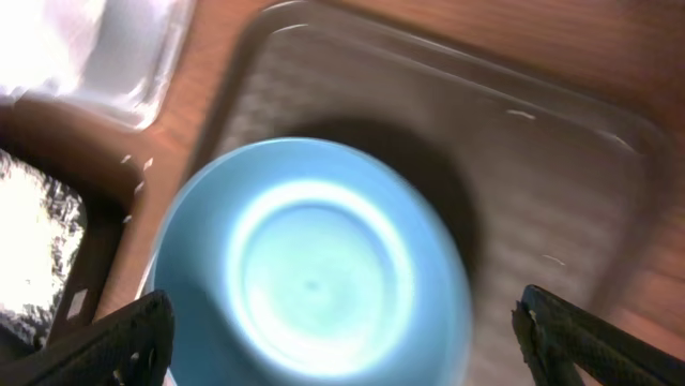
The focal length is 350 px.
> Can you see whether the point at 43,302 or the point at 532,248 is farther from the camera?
point at 43,302
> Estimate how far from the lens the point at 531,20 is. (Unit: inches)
8.8
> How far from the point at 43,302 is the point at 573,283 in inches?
17.2
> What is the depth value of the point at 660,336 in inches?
8.0
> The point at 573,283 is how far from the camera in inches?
8.4
